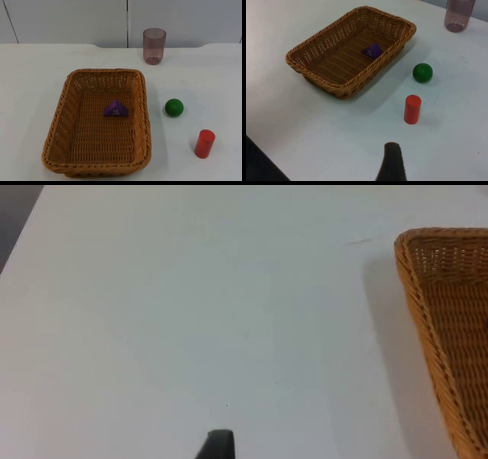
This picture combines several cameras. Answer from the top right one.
* **the red cylinder at pixel 412,109 grasp width (mm):** 28
* **camera-to-red cylinder at pixel 412,109 distance (mm):** 423
